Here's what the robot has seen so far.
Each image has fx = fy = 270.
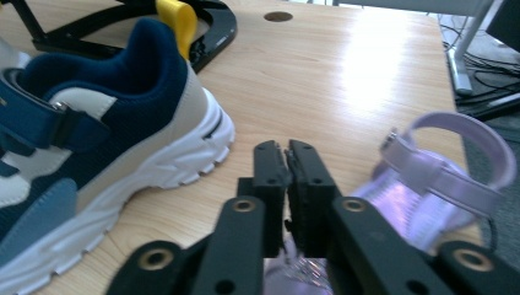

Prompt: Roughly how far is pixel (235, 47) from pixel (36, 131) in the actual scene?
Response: Around 11.5 inches.

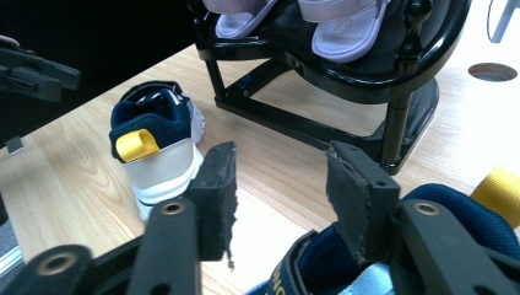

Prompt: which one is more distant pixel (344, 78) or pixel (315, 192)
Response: The more distant is pixel (315, 192).

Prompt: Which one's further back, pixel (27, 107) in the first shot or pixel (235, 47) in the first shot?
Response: It's pixel (235, 47) in the first shot.

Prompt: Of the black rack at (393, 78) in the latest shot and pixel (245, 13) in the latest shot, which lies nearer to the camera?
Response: The closer one is the black rack at (393, 78) in the latest shot.

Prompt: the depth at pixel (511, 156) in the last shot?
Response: I'd estimate 9.7 inches.

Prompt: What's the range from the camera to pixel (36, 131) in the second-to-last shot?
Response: Depth: 4.9 inches.

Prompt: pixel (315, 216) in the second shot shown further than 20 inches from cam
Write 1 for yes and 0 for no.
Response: 0

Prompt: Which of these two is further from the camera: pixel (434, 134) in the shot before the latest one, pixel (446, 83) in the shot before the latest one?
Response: Pixel (446, 83) in the shot before the latest one sits farther back.

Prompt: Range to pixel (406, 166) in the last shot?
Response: It's about 10.3 inches away.

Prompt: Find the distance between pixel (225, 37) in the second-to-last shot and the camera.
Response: It's about 14.6 inches away.

